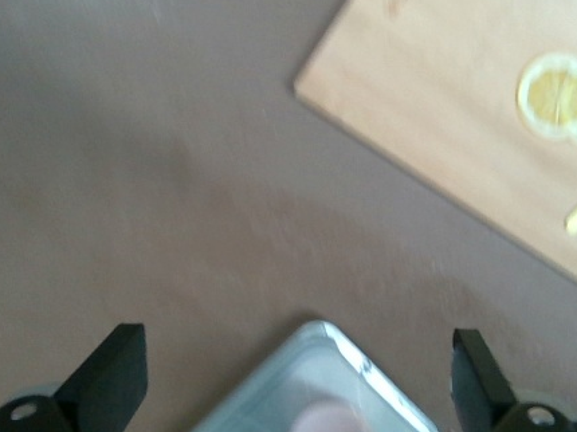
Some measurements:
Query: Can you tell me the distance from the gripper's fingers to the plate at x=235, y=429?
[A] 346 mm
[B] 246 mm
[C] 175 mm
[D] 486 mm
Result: [B]
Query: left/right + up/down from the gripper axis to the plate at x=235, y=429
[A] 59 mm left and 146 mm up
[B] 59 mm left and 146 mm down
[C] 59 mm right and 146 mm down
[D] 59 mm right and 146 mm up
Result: [B]
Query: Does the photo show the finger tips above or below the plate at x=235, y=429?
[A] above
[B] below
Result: [A]
